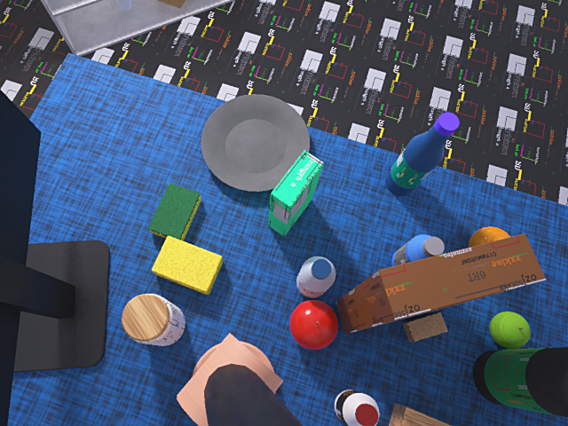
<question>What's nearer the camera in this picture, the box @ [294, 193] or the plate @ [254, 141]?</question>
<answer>box</answer>
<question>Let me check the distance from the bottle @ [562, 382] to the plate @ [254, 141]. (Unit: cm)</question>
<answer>62.3</answer>
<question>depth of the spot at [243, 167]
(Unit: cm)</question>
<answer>85.2</answer>
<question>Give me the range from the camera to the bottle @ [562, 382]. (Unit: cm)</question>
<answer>53.7</answer>
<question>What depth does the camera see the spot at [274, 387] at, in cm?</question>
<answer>61.1</answer>
